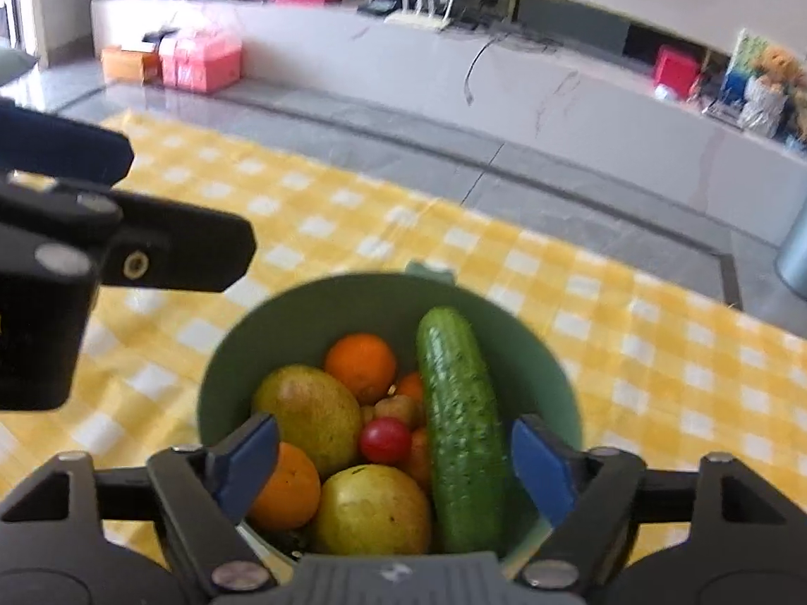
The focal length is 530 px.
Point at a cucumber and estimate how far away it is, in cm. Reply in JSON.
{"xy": [462, 429], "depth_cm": 25.6}
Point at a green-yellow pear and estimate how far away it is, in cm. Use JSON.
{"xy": [305, 408], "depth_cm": 26.6}
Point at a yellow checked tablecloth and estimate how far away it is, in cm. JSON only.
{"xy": [721, 387], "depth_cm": 39.0}
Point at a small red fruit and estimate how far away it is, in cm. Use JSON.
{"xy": [385, 441], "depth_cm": 26.9}
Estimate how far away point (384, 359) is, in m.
0.32
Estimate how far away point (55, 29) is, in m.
1.98
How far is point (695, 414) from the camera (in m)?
0.37
